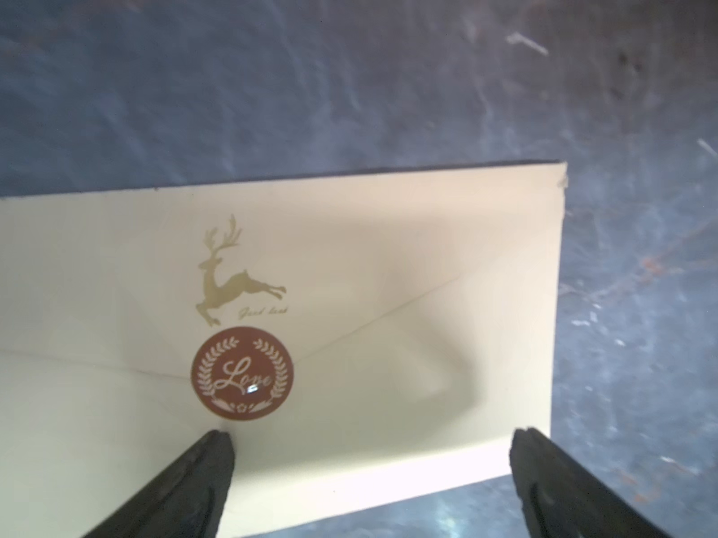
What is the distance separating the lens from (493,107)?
9.2cm

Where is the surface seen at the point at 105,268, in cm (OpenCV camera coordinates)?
(-6.9, 0.0, 8.5)

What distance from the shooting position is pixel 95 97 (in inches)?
3.08

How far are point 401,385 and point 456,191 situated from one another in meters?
0.06

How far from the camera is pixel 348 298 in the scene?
9.7 centimetres

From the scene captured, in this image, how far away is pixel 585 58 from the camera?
0.307 feet

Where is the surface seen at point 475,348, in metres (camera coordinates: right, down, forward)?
(0.042, 0.027, 0.107)

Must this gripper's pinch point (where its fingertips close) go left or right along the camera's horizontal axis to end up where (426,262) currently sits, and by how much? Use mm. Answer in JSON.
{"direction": "right", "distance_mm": 19}

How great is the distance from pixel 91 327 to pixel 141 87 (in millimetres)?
62

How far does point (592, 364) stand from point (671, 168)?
7.4 cm

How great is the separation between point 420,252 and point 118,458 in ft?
0.36

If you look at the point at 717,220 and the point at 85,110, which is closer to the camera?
the point at 85,110

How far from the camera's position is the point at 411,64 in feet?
0.28

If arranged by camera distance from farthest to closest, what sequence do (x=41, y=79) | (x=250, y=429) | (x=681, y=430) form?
(x=681, y=430) > (x=250, y=429) > (x=41, y=79)

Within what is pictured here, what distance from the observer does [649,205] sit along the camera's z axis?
107 mm

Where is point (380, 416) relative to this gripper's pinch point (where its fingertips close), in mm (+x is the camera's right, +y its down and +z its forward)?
(4, -2, 11)

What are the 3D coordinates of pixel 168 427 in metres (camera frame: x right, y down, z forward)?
(-0.059, 0.046, 0.096)

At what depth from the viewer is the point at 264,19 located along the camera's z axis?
0.08 metres

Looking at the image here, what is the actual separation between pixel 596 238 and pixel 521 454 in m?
0.07

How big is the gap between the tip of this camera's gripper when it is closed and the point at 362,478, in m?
0.03

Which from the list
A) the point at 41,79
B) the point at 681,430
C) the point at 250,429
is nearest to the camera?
the point at 41,79

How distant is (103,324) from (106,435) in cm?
3.3

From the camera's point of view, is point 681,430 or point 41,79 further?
point 681,430

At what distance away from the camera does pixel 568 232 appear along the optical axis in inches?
4.09

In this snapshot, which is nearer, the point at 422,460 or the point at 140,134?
the point at 140,134

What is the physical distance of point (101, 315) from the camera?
0.286 feet

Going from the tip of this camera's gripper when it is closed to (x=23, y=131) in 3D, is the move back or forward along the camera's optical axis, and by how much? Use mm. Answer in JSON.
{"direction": "back", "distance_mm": 18}
